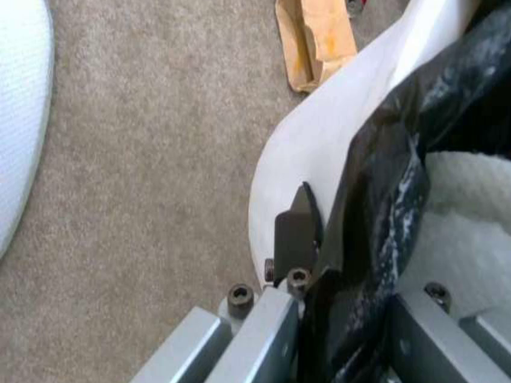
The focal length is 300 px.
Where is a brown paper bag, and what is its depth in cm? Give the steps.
Location: (317, 39)
Edge pixels: (281, 44), (352, 31)
Apparent size = sqrt((352 - 281)^2 + (44 - 31)^2) = 72 px
Physical size ≈ 12.1 cm
Distance from the camera = focal length * physical size / apparent size = 300 * 12.1 / 72 = 50.4 cm
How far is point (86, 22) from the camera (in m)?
0.33
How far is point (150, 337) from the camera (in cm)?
30.2
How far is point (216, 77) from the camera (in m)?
0.42
